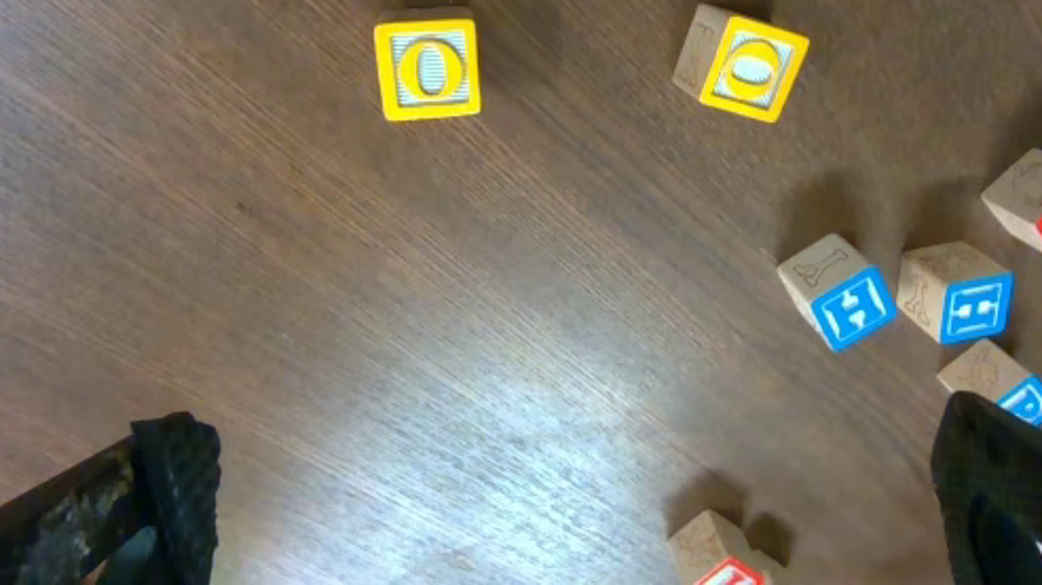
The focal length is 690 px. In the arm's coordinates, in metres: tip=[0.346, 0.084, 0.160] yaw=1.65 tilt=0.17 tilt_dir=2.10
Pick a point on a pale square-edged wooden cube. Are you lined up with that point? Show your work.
Pale square-edged wooden cube: pixel (956, 288)
Going straight down, the gripper lands at: (483, 124)
Offset right in the picture ≈ 0.187 m
Offset up in the picture ≈ -0.066 m
Picture right, in the arm's axes = (cos(yaw), sin(yaw)) = (cos(1.65), sin(1.65)) = (-0.079, 0.997)
Picture up, in the arm's axes = (-sin(yaw), cos(yaw)) = (-0.997, -0.079)
Move = offset right × picture right + offset up × picture up = 0.187 × (-0.079, 0.997) + (-0.066) × (-0.997, -0.079) = (0.051, 0.192) m
Goal = tip + move = (0.346, 0.084) + (0.051, 0.192) = (0.397, 0.276) m
Distance to move = √(0.051² + 0.192²) = 0.199 m
Lined up (within 0.02 m)? 0.199 ≥ 0.02, so no
